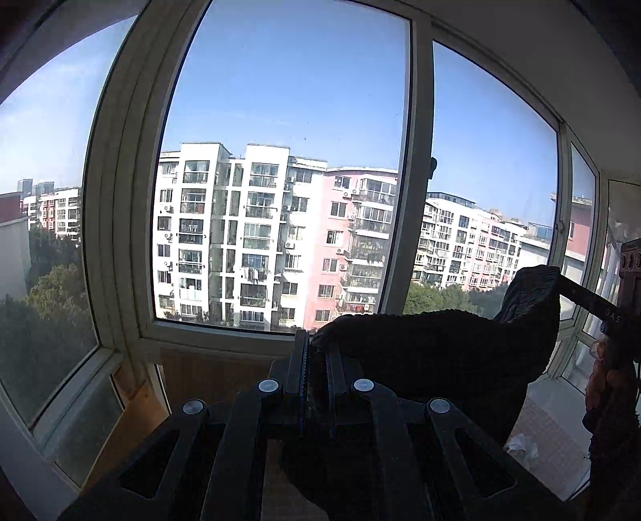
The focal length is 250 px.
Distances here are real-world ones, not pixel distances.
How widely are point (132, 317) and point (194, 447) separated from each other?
0.654 m

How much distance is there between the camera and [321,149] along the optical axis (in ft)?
1.686

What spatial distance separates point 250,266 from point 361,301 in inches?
11.84

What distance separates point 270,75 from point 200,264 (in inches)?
19.17

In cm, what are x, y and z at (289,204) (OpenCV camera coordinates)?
(-6.1, -15.5, 55.6)

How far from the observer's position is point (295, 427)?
62mm

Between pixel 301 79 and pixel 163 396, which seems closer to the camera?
pixel 301 79

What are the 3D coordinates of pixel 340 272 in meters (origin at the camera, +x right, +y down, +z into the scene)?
(0.062, 0.003, 0.620)

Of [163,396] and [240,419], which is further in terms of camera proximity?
[163,396]

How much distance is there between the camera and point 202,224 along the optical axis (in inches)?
20.92

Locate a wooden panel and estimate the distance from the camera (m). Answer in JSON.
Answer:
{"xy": [208, 373], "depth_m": 0.557}

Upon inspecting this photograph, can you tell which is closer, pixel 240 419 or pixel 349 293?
pixel 240 419

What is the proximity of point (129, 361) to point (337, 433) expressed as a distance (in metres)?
0.751

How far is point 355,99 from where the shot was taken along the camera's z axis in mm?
475

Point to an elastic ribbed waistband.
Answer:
(441,353)

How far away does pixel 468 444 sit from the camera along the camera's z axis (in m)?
0.045

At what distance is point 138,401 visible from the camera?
0.494 meters

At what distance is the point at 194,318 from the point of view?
1.928 feet

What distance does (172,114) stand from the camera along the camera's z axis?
0.425 metres
